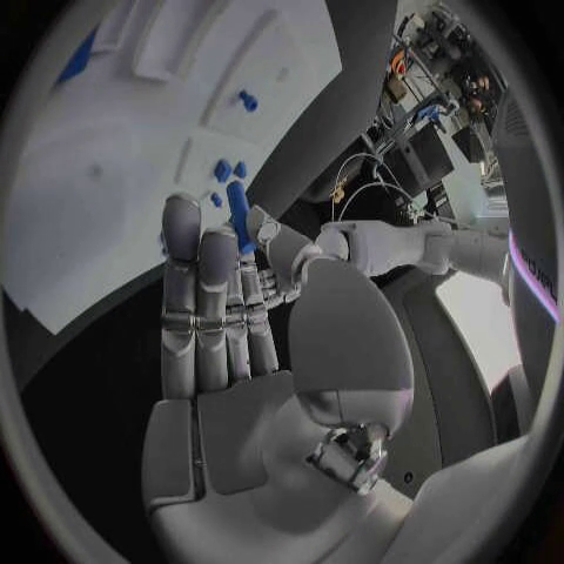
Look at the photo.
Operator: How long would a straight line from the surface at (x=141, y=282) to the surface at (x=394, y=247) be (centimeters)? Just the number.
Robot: 53.2
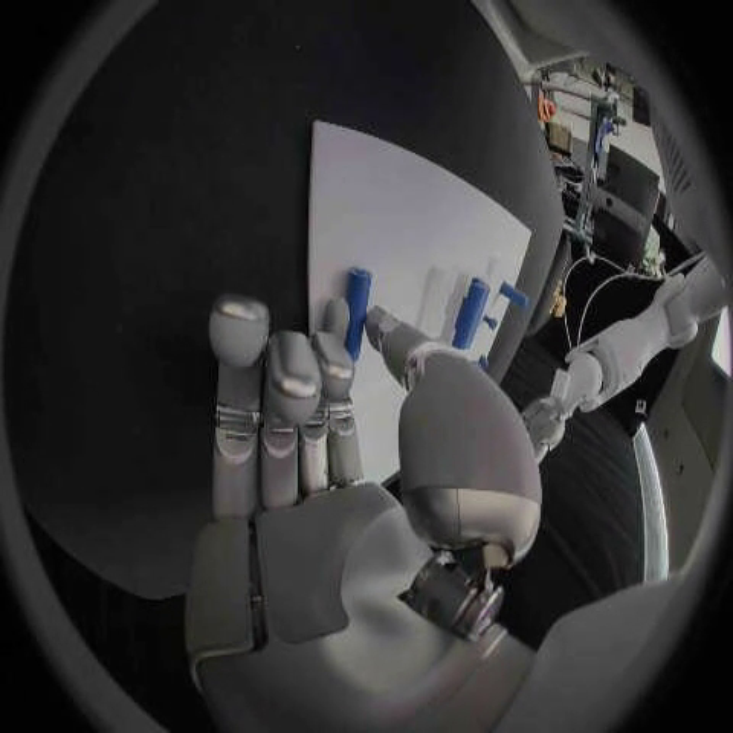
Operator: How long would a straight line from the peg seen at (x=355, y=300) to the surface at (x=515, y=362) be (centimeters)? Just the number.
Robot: 217.2
